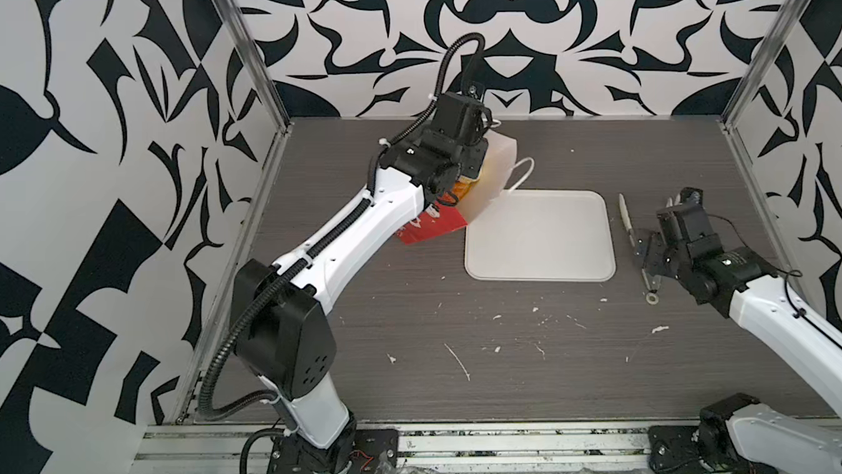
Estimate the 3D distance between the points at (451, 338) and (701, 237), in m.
0.480
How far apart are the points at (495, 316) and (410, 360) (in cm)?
17.4
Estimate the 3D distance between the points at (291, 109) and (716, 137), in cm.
111.9
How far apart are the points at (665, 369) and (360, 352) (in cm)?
54.9
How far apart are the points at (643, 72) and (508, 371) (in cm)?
78.0
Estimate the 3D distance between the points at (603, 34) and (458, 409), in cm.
83.3
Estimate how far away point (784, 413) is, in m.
0.617
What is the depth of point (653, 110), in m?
1.277
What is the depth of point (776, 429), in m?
0.580
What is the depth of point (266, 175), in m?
1.185
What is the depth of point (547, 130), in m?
1.229
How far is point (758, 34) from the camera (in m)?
1.092
